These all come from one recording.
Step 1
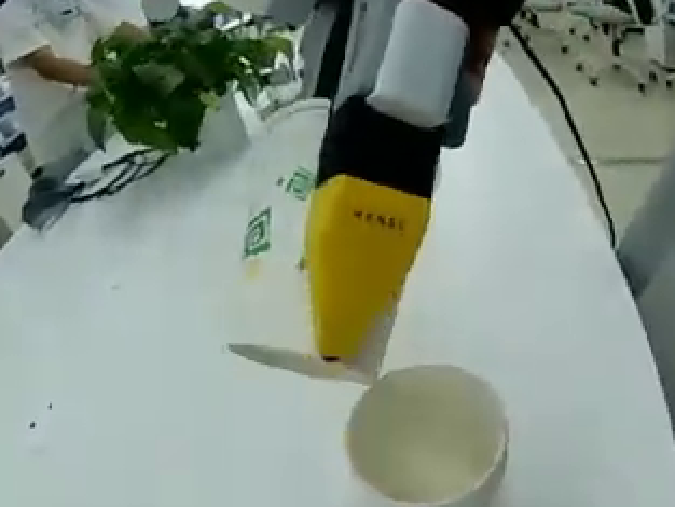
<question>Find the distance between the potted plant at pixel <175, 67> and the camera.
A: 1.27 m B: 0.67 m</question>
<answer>B</answer>
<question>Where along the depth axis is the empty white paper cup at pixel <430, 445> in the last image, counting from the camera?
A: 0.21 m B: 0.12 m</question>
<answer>A</answer>
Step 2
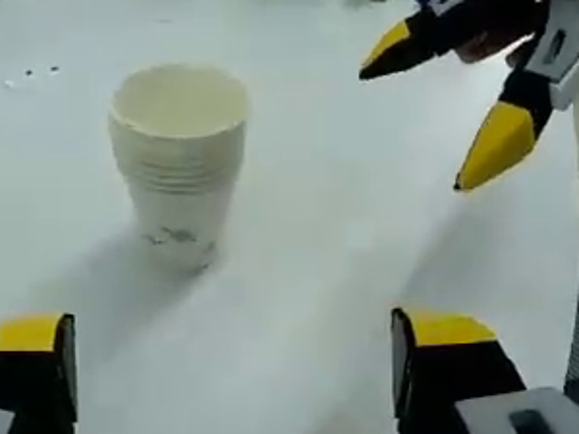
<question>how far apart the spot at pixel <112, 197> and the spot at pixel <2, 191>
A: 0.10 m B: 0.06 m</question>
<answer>A</answer>
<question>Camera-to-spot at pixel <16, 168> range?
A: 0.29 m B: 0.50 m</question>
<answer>A</answer>
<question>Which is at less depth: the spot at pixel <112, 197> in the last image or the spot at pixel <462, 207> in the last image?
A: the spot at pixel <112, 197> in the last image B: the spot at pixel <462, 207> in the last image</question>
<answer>A</answer>
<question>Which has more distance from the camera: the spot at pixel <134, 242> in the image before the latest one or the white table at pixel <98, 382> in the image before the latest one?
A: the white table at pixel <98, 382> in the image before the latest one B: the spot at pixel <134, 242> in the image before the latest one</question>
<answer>B</answer>
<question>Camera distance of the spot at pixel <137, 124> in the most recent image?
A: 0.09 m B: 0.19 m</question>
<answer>B</answer>
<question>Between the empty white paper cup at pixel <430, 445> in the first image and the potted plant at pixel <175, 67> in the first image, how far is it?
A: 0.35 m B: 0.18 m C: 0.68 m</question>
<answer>C</answer>
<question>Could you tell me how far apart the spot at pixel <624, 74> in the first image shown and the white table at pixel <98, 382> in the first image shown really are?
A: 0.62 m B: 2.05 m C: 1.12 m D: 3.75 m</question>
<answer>D</answer>
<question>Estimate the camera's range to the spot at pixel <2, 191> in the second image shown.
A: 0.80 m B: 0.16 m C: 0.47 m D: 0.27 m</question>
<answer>D</answer>
